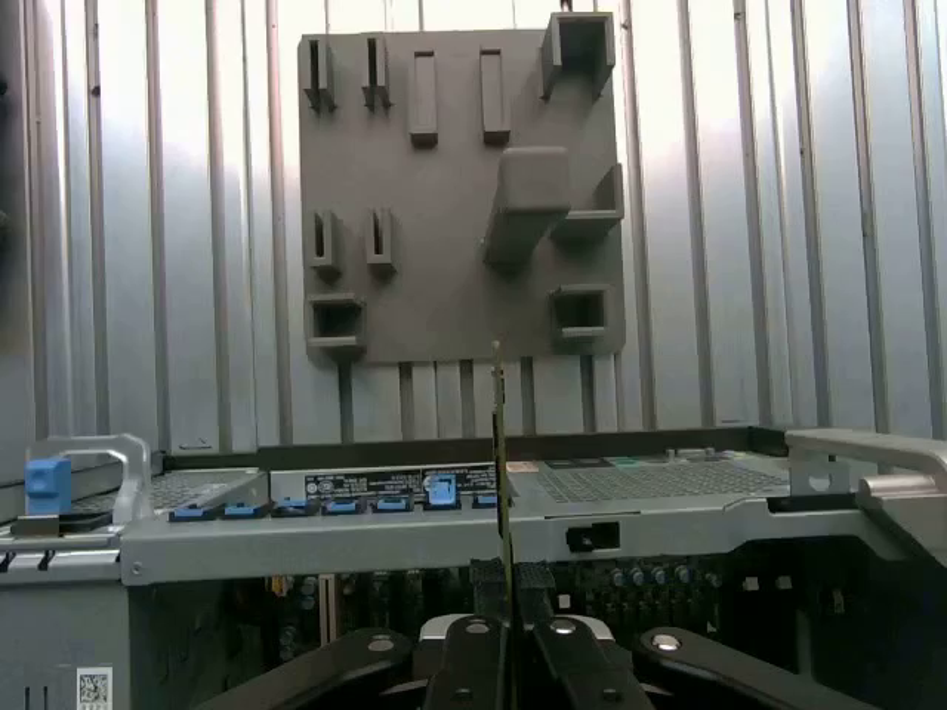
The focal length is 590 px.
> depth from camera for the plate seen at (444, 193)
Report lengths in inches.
15.0 in.
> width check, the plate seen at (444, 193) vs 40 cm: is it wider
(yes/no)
No.
